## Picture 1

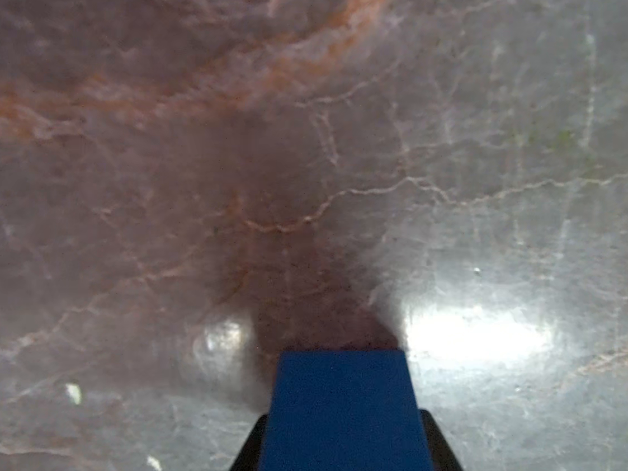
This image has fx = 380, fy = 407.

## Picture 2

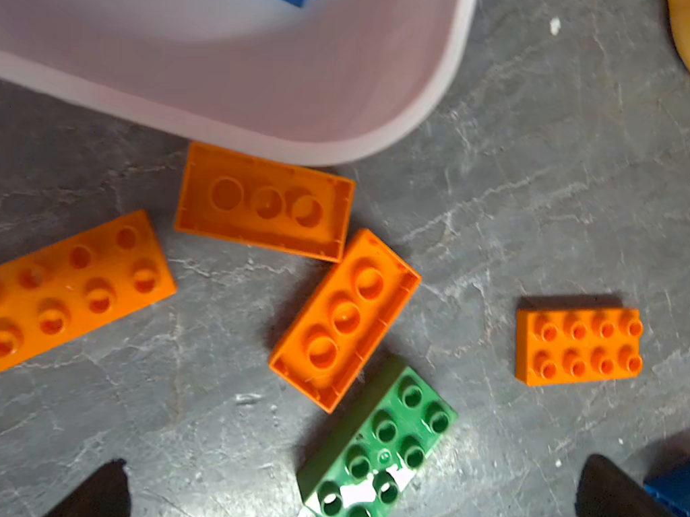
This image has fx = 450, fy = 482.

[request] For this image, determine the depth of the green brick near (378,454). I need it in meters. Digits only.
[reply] 0.187
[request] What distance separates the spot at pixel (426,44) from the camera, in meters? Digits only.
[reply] 0.145
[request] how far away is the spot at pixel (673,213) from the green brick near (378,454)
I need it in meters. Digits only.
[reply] 0.196
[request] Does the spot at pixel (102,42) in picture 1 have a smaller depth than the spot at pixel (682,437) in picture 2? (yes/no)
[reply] Yes.
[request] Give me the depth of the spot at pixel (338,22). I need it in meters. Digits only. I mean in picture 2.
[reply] 0.187
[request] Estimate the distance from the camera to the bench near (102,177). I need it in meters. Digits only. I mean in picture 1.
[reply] 0.084
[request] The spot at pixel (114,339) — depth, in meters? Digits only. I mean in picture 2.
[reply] 0.179
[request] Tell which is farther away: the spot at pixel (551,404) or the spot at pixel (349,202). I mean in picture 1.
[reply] spot at pixel (551,404)
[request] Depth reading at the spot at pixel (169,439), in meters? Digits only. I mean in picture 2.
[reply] 0.187
